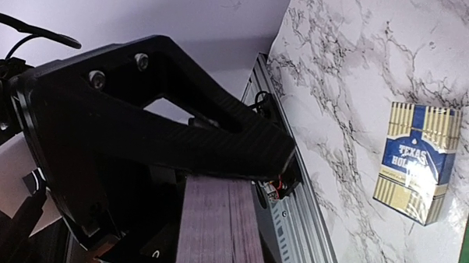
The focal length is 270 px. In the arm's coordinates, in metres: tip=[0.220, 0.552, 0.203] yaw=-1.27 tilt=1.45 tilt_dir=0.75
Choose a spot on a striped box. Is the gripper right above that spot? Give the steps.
Striped box: pixel (423, 131)
Spot straight below the gripper: (456, 199)
Gap right in the image ≈ 0.001 m
Gap up in the image ≈ 0.058 m
Image right, in the arm's axes = (cos(yaw), sin(yaw)) = (cos(-1.27), sin(-1.27)) = (0.296, -0.955)
Image up, in the arm's axes = (-sin(yaw), cos(yaw)) = (0.955, 0.296)
Move = gap right × image right + gap up × image up = 0.001 × (0.296, -0.955) + 0.058 × (0.955, 0.296) = (0.056, 0.016) m
Goal = tip + move = (0.220, 0.552) + (0.056, 0.016) = (0.276, 0.568) m
Distance to move = √(0.056² + 0.016²) = 0.058 m
Lined up (within 0.02 m)? 0.058 ≥ 0.02, so no
